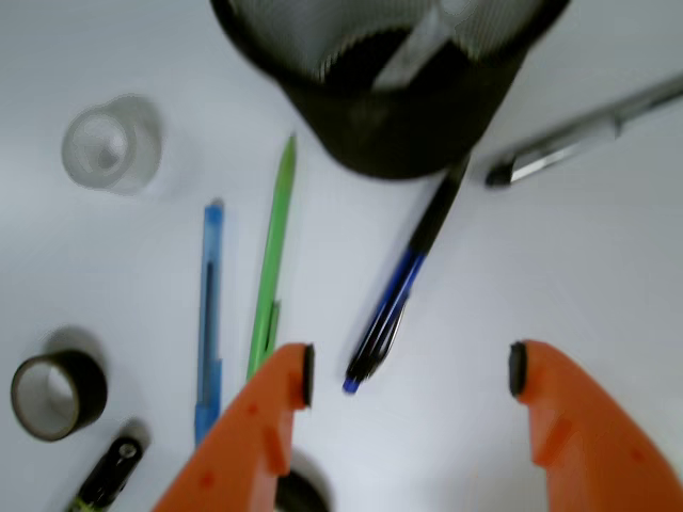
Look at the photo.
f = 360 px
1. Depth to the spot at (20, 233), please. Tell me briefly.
Seen from the camera, the spot at (20, 233) lies at a depth of 21.8 centimetres.
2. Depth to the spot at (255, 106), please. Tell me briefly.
Seen from the camera, the spot at (255, 106) lies at a depth of 19.3 centimetres.
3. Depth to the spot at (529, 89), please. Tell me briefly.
Seen from the camera, the spot at (529, 89) lies at a depth of 17.0 centimetres.
